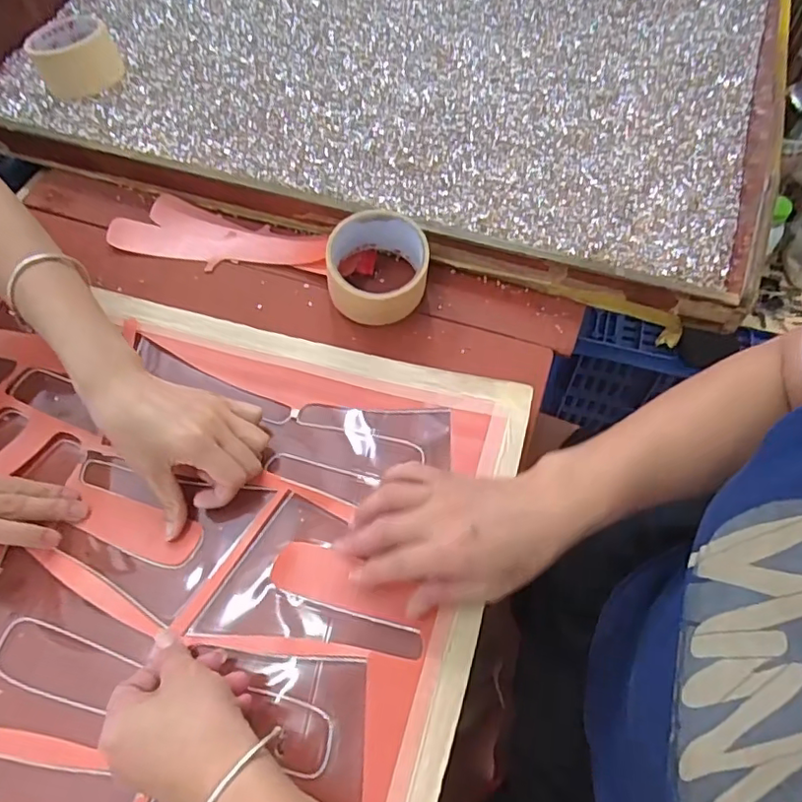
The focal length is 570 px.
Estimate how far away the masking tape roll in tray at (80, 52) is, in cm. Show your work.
Endpoints: (55, 19), (97, 95)
True span ≈ 10.2 cm
Apparent span = √((97 - 55)² + (95 - 19)²) = 87 px
Depth = focal length × true span / apparent span = 570 × 10.2 / 87 = 66.8 cm
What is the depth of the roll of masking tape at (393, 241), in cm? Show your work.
Endpoints: (378, 209), (378, 326)
True span ≈ 10.2 cm
Apparent span = 326 - 209 = 117 px
Depth = focal length × true span / apparent span = 570 × 10.2 / 117 = 49.7 cm
